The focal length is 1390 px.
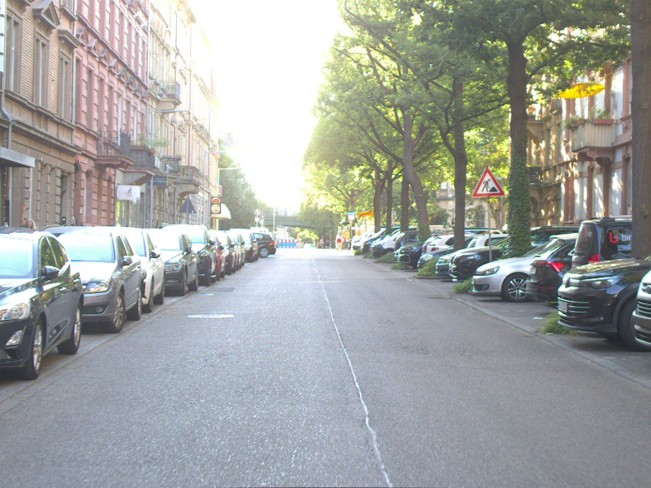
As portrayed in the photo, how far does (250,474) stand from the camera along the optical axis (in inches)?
332

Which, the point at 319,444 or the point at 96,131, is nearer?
the point at 319,444

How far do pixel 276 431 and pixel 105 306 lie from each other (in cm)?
933

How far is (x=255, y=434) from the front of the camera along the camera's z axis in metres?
10.1

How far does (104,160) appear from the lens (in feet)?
171

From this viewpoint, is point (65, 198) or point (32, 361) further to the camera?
point (65, 198)

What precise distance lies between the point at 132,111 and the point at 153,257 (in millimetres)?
36643

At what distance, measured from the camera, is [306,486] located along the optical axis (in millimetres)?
8138

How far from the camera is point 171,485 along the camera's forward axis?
26.9 feet

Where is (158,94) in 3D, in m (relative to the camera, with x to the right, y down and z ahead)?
(-8.14, -7.26, 68.05)

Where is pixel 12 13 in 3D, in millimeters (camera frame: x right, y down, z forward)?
(-7558, -5539, 33601)

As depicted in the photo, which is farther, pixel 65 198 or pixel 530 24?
pixel 65 198

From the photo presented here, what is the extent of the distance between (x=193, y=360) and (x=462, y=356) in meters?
3.38

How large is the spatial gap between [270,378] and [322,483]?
18.3ft

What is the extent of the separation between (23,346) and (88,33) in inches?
1406

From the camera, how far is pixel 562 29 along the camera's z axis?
34.3m

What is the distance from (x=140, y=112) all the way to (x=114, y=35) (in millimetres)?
8525

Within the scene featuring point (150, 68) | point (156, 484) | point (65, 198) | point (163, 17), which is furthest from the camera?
point (163, 17)

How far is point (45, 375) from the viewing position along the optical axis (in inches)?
533

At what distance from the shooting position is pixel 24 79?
126 ft

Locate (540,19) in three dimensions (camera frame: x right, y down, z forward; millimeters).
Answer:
(4599, -4785, 29880)

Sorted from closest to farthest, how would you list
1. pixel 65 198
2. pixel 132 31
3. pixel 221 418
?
pixel 221 418 < pixel 65 198 < pixel 132 31

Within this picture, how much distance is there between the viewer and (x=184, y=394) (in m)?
12.5
